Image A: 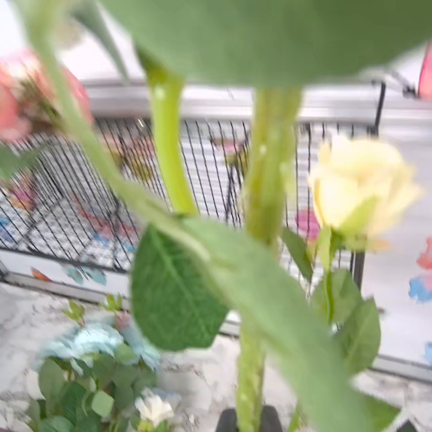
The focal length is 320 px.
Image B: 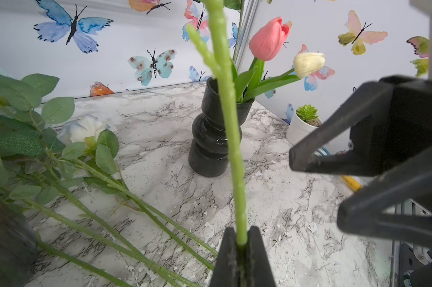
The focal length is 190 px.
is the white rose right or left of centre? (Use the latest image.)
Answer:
Left
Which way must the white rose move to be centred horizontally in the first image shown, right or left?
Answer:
Left
